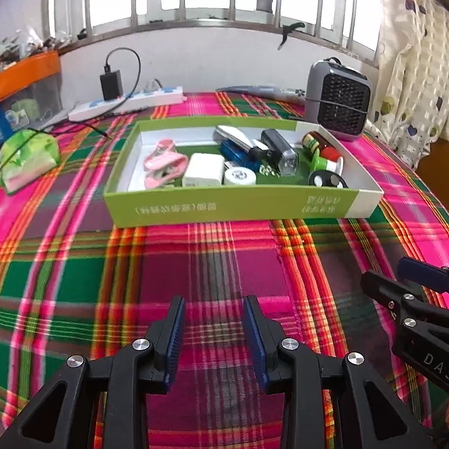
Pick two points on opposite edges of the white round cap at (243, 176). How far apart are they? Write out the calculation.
Physical span ≈ 2.7 cm
Opposite edges: (224, 176), (256, 176)
Span in pixels = 256 − 224 = 32 px
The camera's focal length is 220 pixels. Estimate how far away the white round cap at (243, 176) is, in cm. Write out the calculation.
Distance = focal length × physical span / span in pixels = 220 × 2.7 / 32 = 18.6 cm
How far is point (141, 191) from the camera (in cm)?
14.0
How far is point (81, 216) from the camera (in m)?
0.176
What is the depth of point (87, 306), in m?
0.126
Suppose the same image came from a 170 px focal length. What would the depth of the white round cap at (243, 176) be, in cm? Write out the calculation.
Distance = focal length × physical span / span in pixels = 170 × 2.7 / 32 = 14.3 cm
